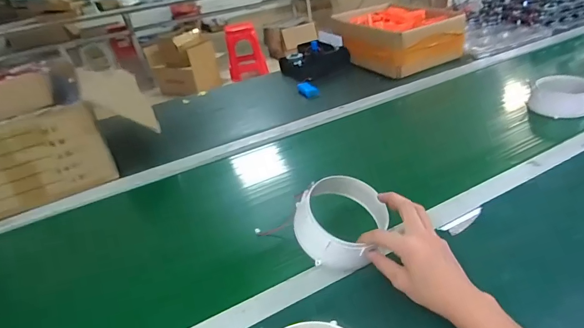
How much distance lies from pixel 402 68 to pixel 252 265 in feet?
2.495

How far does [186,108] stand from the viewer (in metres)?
1.100

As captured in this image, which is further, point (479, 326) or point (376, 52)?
point (376, 52)

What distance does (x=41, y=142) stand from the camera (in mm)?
717

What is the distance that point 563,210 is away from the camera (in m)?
0.500

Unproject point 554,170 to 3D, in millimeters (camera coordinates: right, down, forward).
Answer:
(446, 11, 577)

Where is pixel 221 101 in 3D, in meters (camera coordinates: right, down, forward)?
(-0.208, -0.190, 1.159)

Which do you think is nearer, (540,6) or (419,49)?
(419,49)

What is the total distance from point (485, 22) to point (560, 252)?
114.6cm

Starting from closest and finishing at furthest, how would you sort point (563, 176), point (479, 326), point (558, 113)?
point (479, 326), point (563, 176), point (558, 113)

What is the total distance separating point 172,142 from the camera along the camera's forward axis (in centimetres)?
106.5

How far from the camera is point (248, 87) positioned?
46.88 inches

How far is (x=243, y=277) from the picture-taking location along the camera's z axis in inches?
45.82

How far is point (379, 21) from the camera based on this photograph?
112.8cm

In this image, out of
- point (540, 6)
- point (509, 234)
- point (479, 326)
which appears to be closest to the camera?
point (479, 326)

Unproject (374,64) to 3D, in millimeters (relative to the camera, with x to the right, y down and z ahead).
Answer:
(249, -293, 1072)

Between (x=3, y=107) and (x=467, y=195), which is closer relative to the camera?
(x=467, y=195)

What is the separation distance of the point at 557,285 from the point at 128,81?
104.6cm

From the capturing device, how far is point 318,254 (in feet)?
1.515

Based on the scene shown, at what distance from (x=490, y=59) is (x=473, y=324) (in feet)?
3.225

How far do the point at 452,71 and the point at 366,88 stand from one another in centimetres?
27.9

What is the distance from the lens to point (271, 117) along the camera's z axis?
1236 millimetres

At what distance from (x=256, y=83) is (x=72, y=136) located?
596mm
